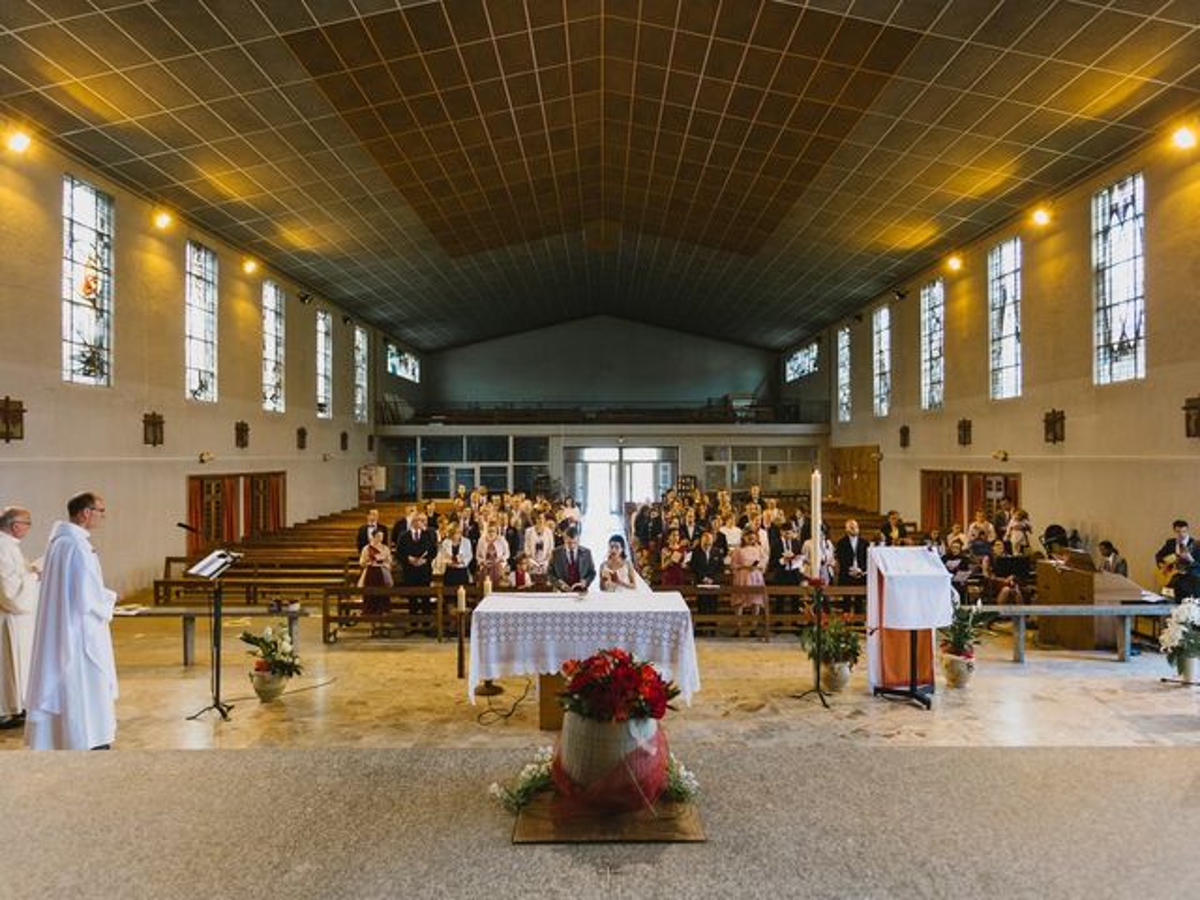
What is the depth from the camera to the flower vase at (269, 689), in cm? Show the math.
Opposite edges: (250, 680), (288, 680)
Actual size across the view ≈ 29.2 cm
Apparent size = 288 - 250 = 38 px
Focal length ≈ 820 px
Distance = focal length × actual size / apparent size = 820 × 29.2 / 38 = 630.1 cm
